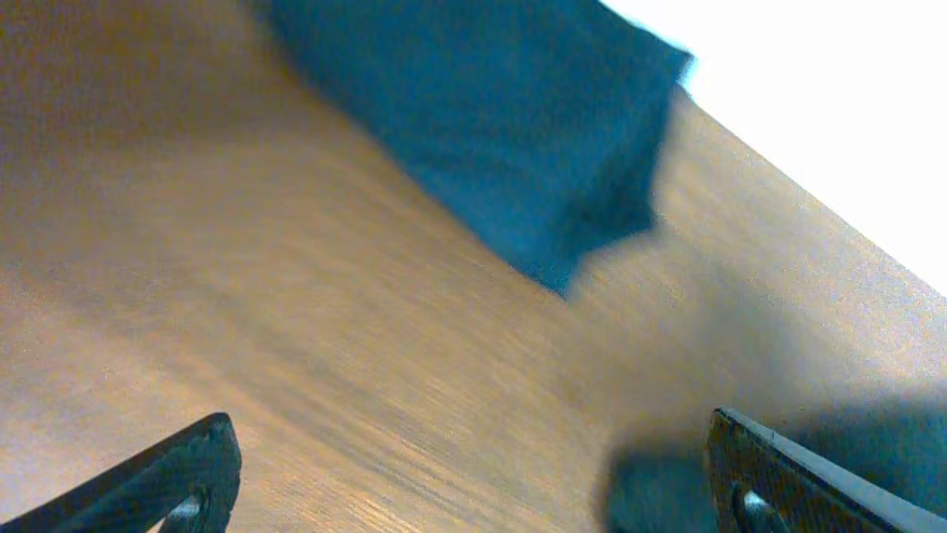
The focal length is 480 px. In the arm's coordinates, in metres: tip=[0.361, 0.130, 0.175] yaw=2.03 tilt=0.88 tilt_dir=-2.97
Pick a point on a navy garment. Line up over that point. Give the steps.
Navy garment: pixel (508, 91)
Where the gripper would land: (363, 448)
Error right in the image ≈ 0.071 m
Error up in the image ≈ 0.229 m
Image right, in the arm's axes = (cos(yaw), sin(yaw)) = (cos(2.03), sin(2.03)) = (-0.443, 0.896)
Image up, in the arm's axes = (-sin(yaw), cos(yaw)) = (-0.896, -0.443)
Move = error right × image right + error up × image up = 0.071 × (-0.443, 0.896) + 0.229 × (-0.896, -0.443) = (-0.237, -0.038) m
New position = tip + move = (0.361, 0.130) + (-0.237, -0.038) = (0.124, 0.092) m
Distance to move = √((-0.237)² + (-0.038)²) = 0.240 m
Already lined up (within 0.02 m)? 0.240 ≥ 0.02, so no
